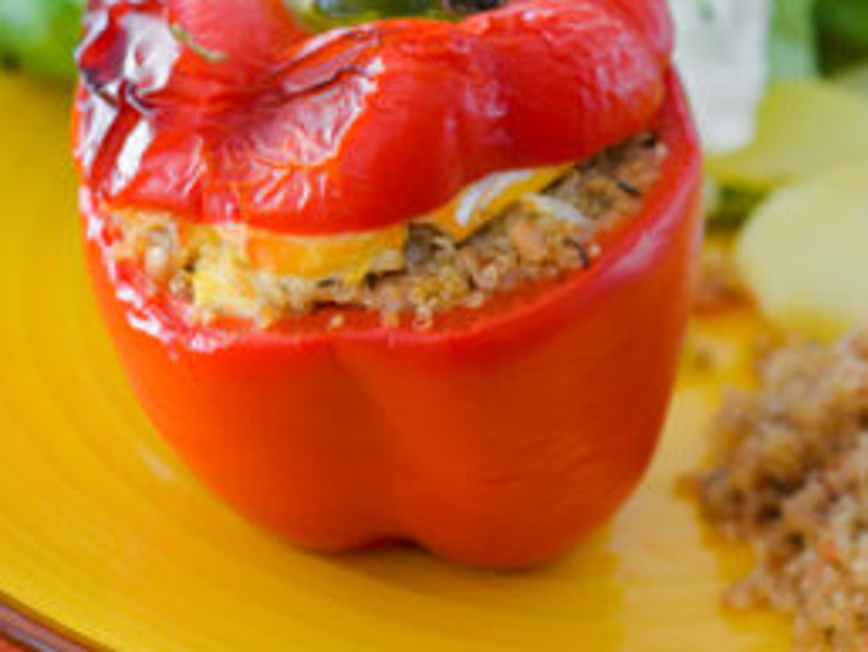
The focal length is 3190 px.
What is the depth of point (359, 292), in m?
0.435
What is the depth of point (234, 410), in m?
0.446
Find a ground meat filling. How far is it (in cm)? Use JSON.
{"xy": [420, 251], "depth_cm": 43.6}
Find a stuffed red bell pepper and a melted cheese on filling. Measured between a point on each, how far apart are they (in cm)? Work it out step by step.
Stuffed red bell pepper: at (393, 217), depth ≈ 42.7 cm
Melted cheese on filling: at (349, 244), depth ≈ 42.9 cm
Offset across the image ≈ 0.7 cm
Depth offset = 42.9 − 42.7 = 0.2 cm
Total distance = √(offset across the image² + depth offset²) = √(0.7² + 0.2²) = 0.7 cm
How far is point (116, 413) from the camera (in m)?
0.499
